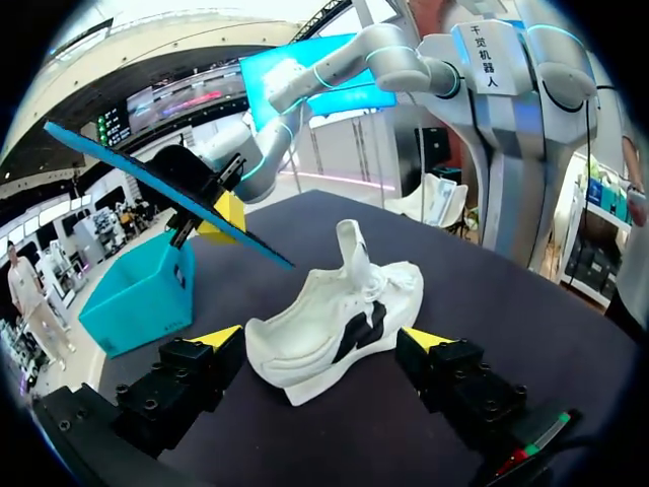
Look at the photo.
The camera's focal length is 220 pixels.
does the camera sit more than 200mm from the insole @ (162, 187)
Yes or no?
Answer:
no
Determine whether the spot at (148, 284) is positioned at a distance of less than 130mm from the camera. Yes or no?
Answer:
no
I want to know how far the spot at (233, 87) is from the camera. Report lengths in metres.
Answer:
Close to 4.51m.
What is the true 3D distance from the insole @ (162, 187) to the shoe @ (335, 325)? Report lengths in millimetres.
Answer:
Around 200mm.
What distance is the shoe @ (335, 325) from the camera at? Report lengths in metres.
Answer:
0.22m.
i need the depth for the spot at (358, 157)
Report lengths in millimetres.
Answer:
Roughly 3730mm from the viewpoint.
